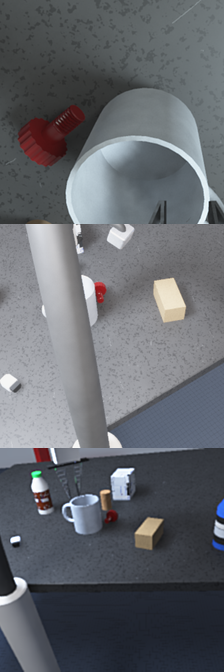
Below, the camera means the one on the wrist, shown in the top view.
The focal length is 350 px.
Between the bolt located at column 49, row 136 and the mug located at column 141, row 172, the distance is 0.083 m.
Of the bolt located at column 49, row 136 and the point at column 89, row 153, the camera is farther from the bolt located at column 49, row 136.
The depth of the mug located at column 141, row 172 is 0.301 m.
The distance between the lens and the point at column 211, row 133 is 0.283 m.
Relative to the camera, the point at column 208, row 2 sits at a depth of 0.247 m.
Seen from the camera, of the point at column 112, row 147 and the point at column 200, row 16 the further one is the point at column 112, row 147.
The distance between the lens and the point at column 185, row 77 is 0.269 m.
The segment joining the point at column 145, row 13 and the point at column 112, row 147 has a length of 0.113 m.
